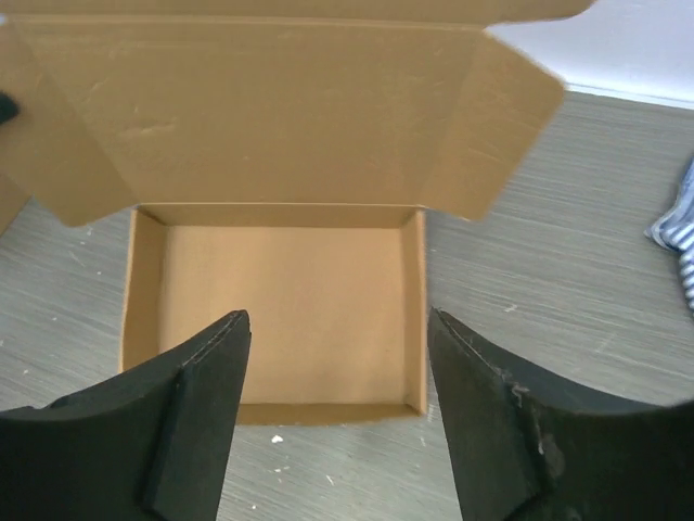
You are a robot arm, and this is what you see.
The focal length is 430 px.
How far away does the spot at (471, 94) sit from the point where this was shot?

The distance between the lens and the spot at (471, 94) is 24.6 centimeters.

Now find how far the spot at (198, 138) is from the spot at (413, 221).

The Euclidean distance from the spot at (413, 221) to the spot at (198, 138) measures 20.2 centimeters.

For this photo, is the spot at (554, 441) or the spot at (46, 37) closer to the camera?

Out of the spot at (554, 441) and the spot at (46, 37), closest to the camera is the spot at (554, 441).

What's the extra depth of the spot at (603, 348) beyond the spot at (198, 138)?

How much farther the spot at (603, 348) is than the spot at (198, 138) from the camera: 12.1 centimeters.

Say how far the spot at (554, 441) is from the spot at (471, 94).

Going straight from the spot at (554, 441) to the spot at (471, 94) covers 22.8 centimeters.

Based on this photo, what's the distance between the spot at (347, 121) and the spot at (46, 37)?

The straight-line distance between the spot at (347, 121) and the spot at (46, 37) is 16.9 centimeters.

